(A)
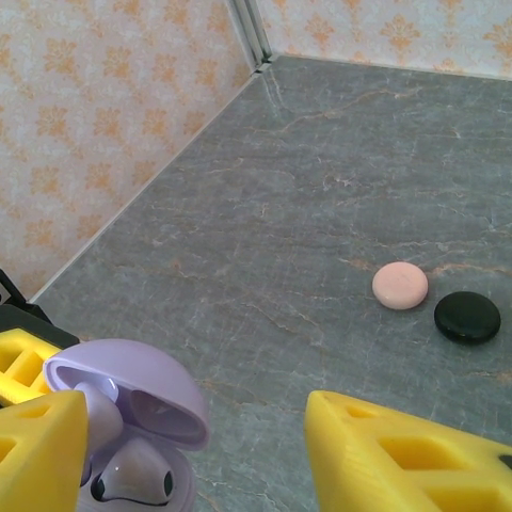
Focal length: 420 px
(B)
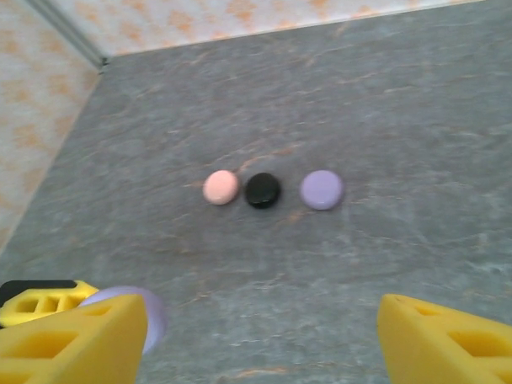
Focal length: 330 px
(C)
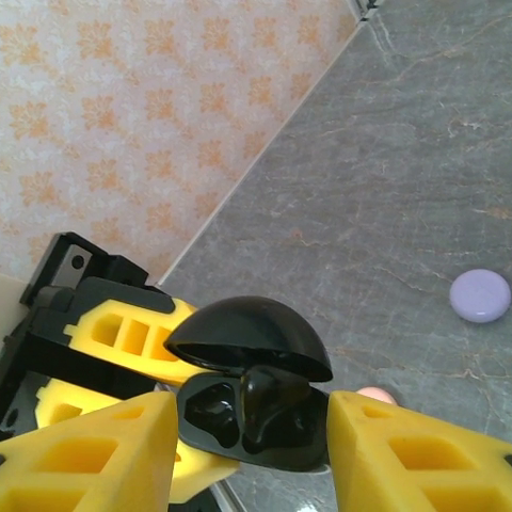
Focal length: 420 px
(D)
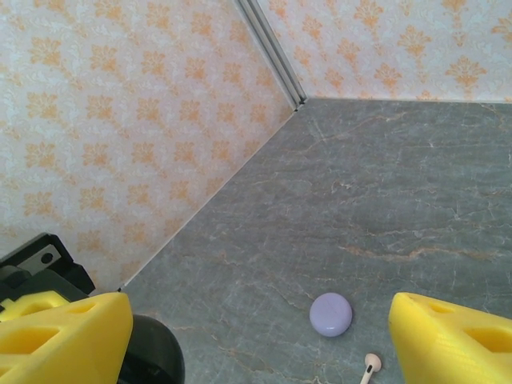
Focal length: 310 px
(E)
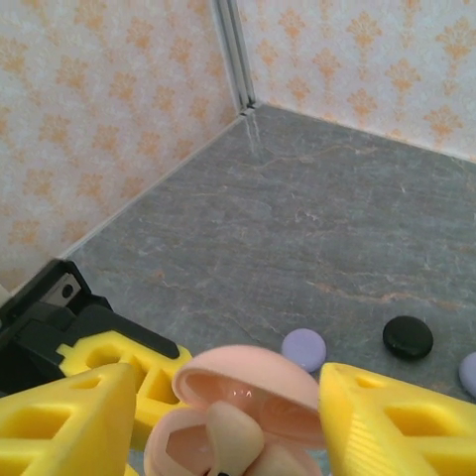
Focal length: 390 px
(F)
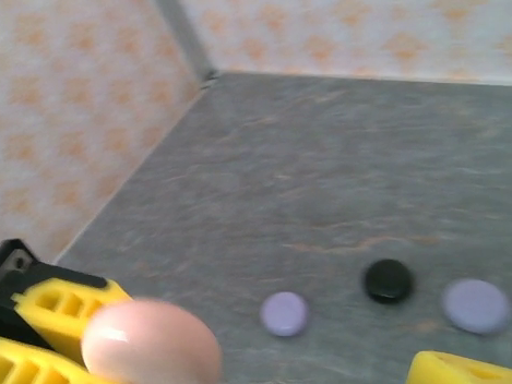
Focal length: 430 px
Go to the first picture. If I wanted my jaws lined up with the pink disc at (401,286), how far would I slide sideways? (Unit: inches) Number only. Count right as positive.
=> +7.8
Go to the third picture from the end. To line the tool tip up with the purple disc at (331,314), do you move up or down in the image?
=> down
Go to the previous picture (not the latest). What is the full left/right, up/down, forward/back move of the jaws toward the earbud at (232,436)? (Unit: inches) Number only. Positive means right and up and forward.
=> (+0.1, -0.7, -0.1)
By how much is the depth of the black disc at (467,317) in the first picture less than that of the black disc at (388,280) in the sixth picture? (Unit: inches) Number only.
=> 2.7
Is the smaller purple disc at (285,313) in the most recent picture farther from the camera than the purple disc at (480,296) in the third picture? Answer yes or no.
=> yes
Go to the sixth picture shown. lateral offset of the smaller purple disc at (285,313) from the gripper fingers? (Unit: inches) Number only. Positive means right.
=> +3.9
